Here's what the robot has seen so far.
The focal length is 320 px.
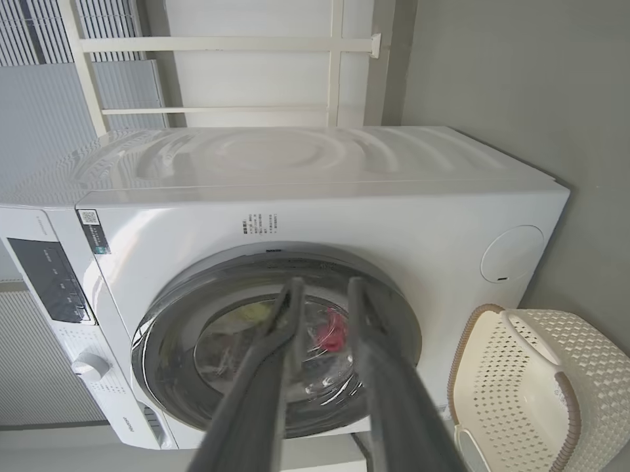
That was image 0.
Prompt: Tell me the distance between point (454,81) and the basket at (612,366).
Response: 64.4 cm

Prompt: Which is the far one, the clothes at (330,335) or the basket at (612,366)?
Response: The clothes

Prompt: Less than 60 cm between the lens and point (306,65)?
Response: Nope

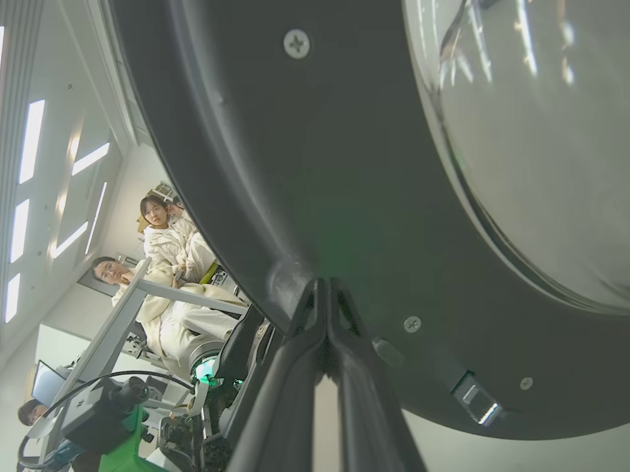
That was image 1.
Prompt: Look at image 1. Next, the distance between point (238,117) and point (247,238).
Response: 4.1 cm

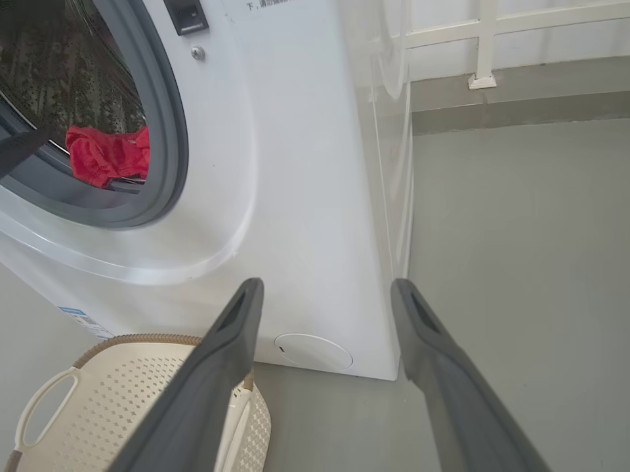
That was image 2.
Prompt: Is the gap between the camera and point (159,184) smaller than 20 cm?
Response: Nope

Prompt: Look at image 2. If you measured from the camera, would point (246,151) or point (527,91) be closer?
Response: Point (246,151)

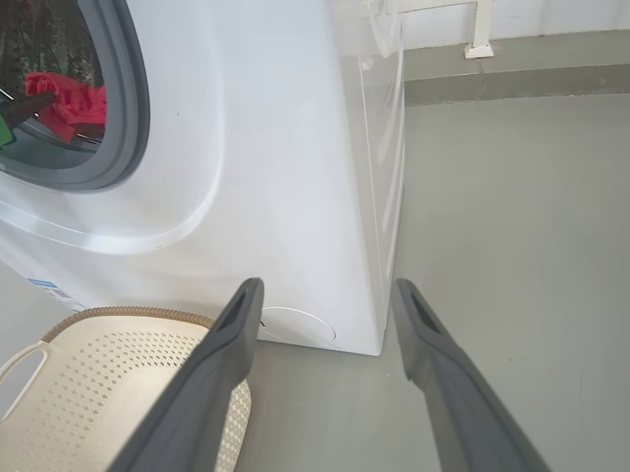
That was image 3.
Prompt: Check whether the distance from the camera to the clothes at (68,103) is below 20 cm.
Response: Nope

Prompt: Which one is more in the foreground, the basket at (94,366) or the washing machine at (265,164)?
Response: The washing machine

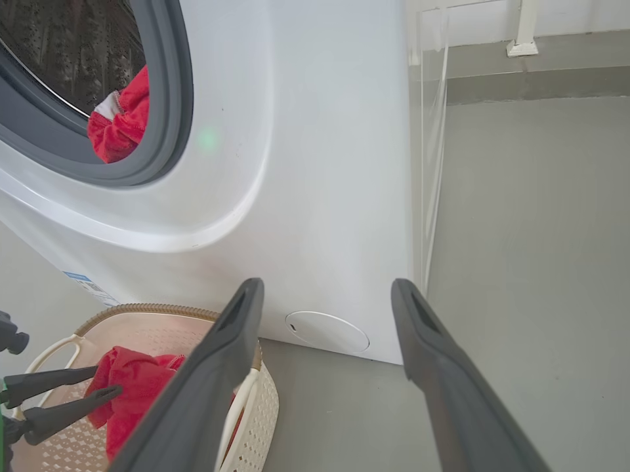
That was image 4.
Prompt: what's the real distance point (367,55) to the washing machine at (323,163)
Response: 6.6 cm

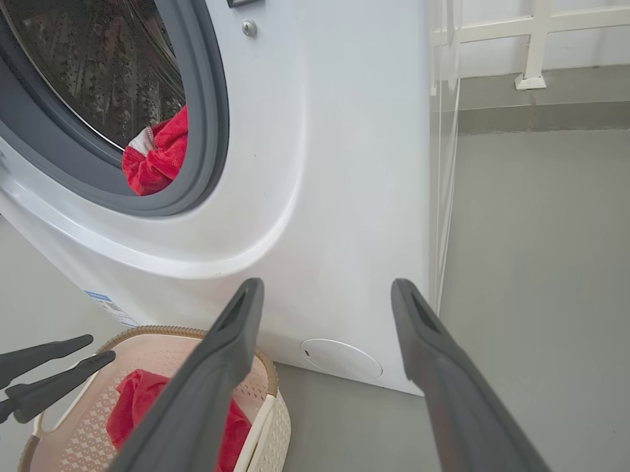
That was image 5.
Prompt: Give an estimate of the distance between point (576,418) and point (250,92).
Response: 46.2 cm

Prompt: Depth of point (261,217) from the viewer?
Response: 27.2 cm

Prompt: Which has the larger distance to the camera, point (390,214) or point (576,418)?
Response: Point (576,418)

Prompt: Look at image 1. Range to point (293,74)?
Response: 10.1 cm

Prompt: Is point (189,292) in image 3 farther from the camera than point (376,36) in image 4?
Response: Yep

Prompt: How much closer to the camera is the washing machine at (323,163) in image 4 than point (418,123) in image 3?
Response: 59.6 cm

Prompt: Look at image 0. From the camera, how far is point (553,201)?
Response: 43.5 cm

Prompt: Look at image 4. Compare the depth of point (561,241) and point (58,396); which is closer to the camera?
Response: Point (58,396)

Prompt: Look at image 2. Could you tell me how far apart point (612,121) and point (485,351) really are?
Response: 71.2 cm

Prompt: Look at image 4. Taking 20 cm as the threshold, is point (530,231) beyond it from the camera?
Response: Yep

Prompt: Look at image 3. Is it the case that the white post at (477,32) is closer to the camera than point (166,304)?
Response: Nope

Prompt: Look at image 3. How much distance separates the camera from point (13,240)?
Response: 40.1 cm

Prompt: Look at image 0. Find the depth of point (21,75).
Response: 87.8 cm

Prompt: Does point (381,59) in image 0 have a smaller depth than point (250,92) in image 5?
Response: Nope

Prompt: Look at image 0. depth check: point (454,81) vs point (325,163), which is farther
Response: Point (454,81)

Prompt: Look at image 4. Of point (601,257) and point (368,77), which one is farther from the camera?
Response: Point (601,257)

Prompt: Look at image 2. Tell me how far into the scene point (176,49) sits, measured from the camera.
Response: 19.2 cm

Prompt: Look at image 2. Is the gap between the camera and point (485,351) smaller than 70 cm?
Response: Yep

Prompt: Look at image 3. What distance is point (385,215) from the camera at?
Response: 32.7 cm

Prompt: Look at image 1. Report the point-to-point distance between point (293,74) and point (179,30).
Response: 3.7 cm

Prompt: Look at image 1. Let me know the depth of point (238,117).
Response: 10.2 cm

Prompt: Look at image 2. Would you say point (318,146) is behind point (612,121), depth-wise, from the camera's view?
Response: Nope

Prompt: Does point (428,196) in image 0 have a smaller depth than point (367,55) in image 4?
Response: Nope

